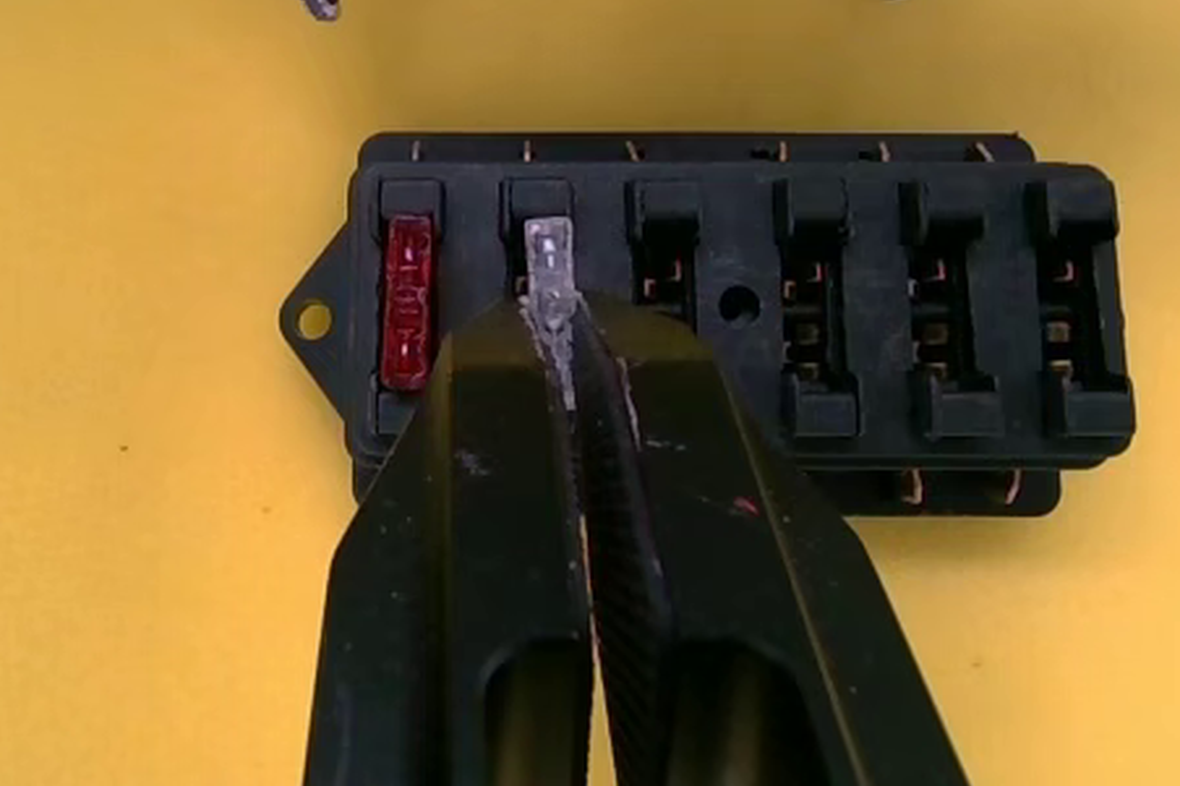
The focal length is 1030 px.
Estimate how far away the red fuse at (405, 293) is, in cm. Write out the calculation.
Real size ≈ 2.2 cm
Edge pixels: (405, 215), (405, 393)
Size in pixels = 393 - 215 = 178 px
Distance from the camera = focal length × real size / size in pixels = 1030 × 2.2 / 178 = 12.7 cm
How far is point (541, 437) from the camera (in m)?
0.07
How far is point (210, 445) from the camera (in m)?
0.15
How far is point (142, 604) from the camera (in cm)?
14.5
